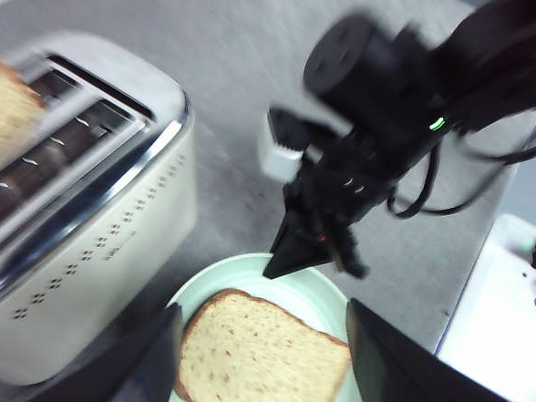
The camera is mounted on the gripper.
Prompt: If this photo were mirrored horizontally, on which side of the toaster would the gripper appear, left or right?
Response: left

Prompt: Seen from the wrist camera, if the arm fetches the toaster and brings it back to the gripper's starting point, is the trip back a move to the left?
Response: no

